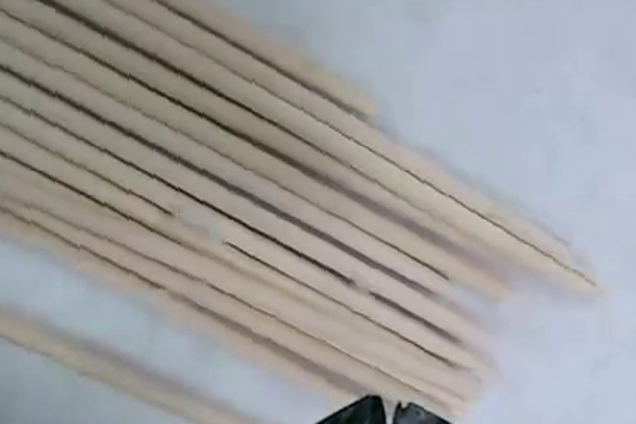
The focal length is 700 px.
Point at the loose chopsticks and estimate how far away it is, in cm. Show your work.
Position in the image: (217, 209)
Endpoints: (166, 293), (285, 49)
Apparent size = sqrt((285 - 166)^2 + (293 - 49)^2) = 271 px
Real size ≈ 6.9 cm
Depth = focal length * real size / apparent size = 700 * 6.9 / 271 = 17.8 cm
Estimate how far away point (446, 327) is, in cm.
19.5
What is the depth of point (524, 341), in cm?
19.9
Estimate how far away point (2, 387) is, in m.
0.19
